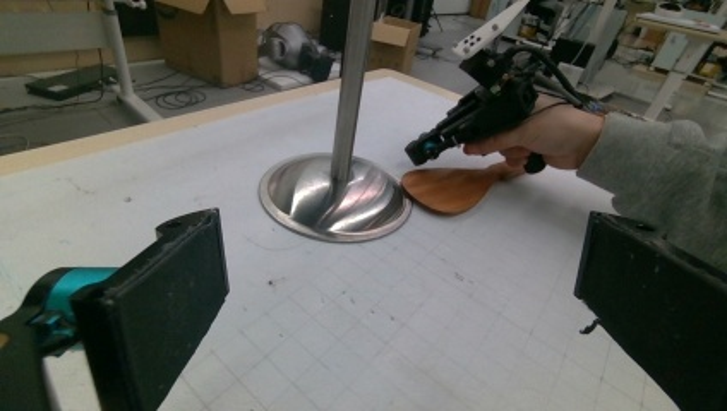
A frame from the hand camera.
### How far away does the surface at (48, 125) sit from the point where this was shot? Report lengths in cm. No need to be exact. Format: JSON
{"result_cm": 156}

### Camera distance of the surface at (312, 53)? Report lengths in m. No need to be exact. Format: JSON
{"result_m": 2.47}

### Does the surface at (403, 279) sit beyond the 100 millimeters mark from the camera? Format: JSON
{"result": true}

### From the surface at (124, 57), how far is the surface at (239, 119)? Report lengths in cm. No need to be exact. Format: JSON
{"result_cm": 163}

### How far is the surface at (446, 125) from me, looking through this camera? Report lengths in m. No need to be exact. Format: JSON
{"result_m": 0.40}

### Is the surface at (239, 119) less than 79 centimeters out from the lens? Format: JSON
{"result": true}

